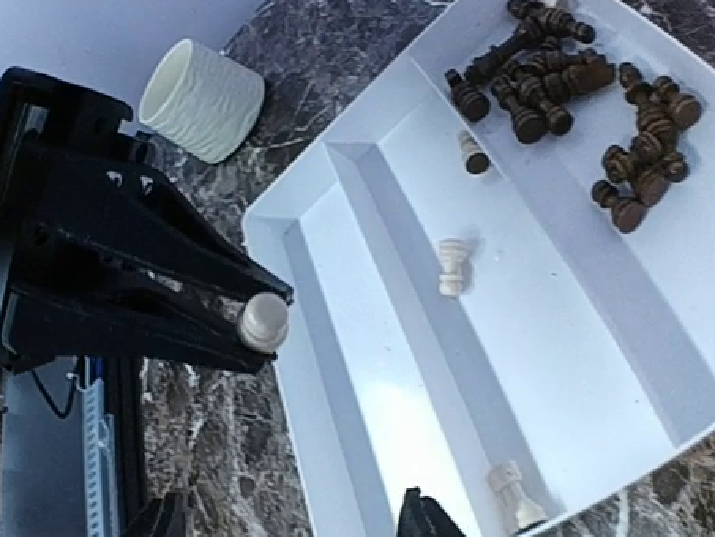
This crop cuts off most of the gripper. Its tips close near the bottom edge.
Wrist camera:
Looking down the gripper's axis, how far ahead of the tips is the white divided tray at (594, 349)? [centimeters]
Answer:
10.4 cm
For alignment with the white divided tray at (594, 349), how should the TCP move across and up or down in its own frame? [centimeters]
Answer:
12.9 cm right / 3.9 cm down
